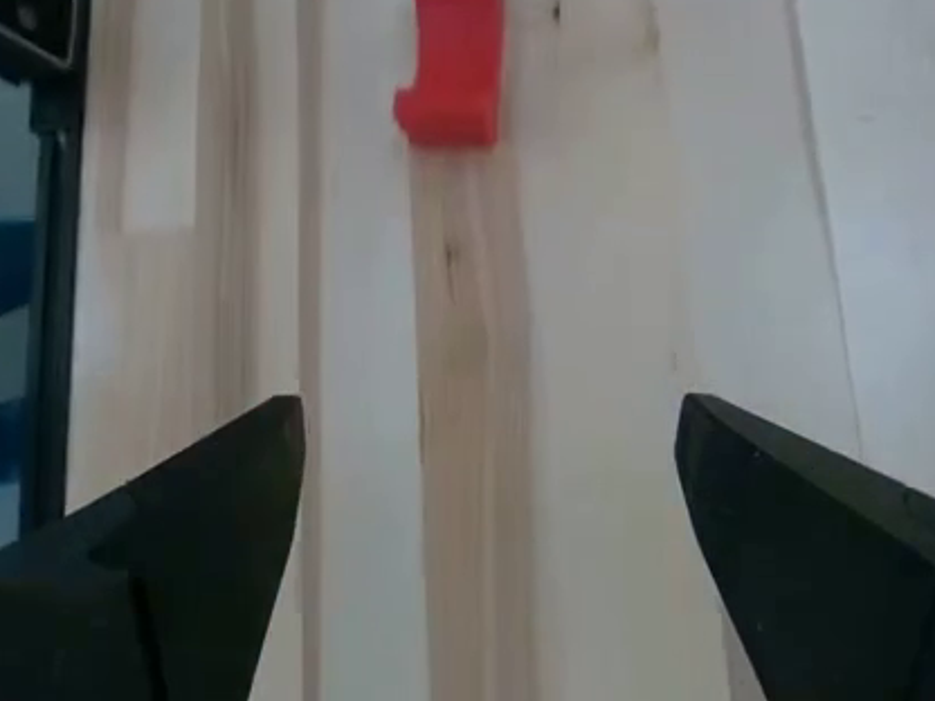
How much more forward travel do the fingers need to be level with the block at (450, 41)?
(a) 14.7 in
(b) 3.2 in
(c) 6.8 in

(c) 6.8 in

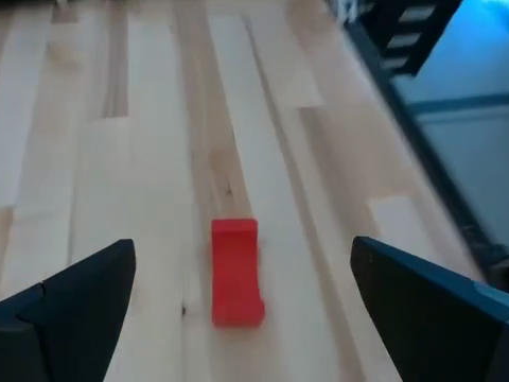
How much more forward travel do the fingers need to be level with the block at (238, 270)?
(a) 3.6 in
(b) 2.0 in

(a) 3.6 in

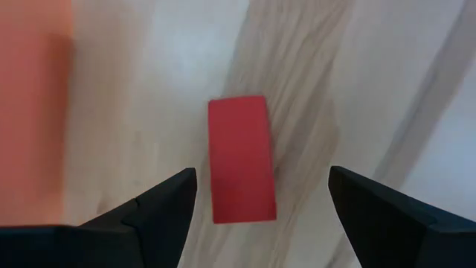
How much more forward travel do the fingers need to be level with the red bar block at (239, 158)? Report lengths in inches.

0.4 in

